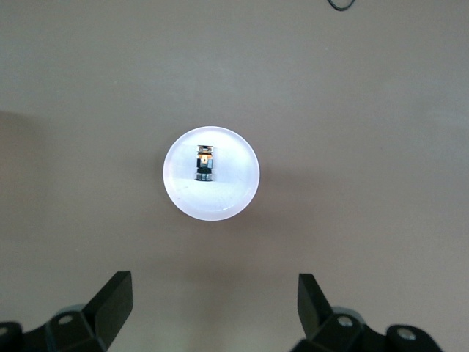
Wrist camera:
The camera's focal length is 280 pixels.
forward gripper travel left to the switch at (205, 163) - 37.0 centimetres
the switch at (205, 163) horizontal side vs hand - Left
